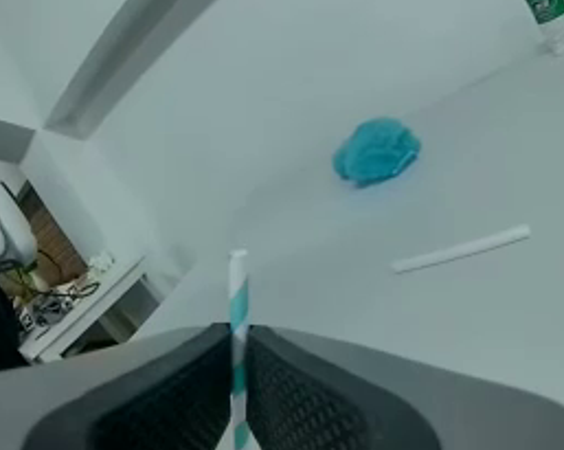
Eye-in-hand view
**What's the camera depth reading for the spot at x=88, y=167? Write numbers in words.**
one hundred thirty-eight centimetres

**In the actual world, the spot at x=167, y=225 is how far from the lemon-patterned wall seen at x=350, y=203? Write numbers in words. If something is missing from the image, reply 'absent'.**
absent

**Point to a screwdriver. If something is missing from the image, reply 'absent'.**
absent

